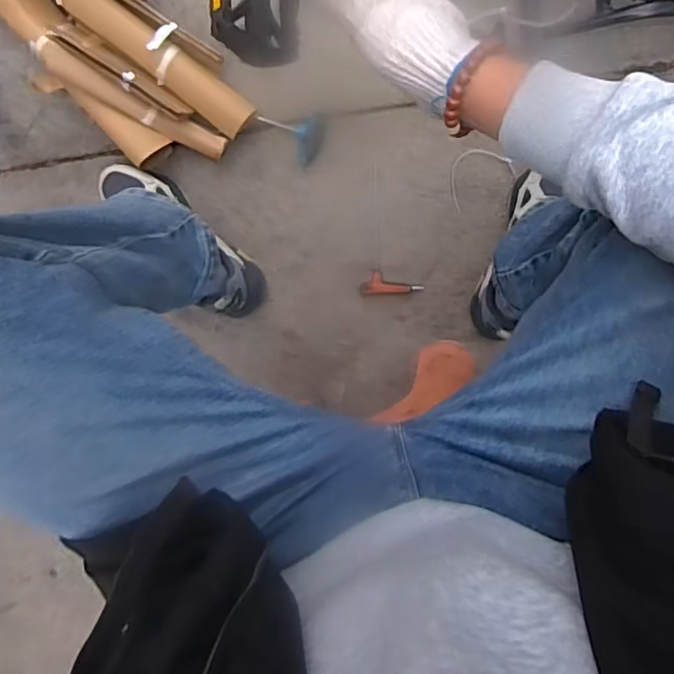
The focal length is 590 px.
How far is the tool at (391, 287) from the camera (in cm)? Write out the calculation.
Edge pixels: (360, 289), (423, 287)
Actual size across the view ≈ 9.5 cm
Size in pixels = √((423 - 360)² + (289 - 287)²) = 63 px
Distance from the camera = focal length × actual size / size in pixels = 590 × 9.5 / 63 = 89.0 cm
